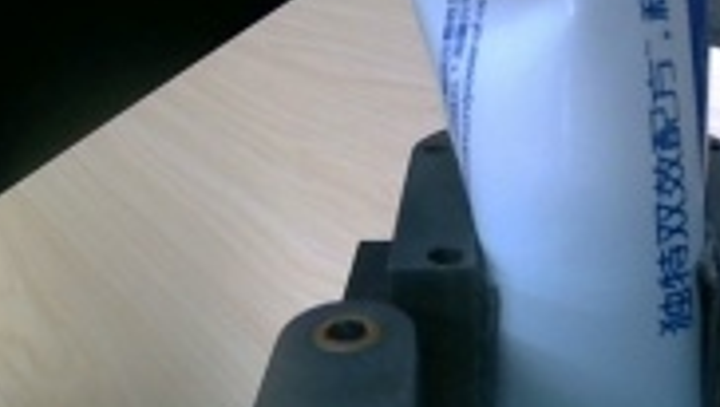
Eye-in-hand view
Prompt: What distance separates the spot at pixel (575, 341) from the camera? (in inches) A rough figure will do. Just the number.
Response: 3

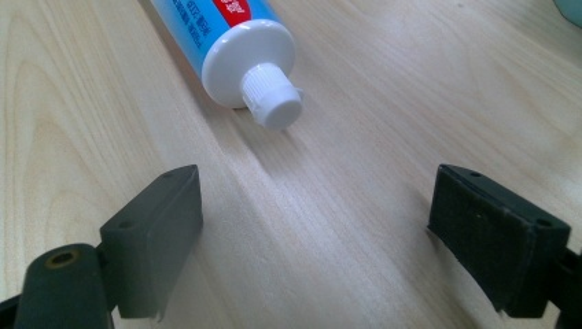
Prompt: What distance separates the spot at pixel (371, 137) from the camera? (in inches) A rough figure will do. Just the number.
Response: 5

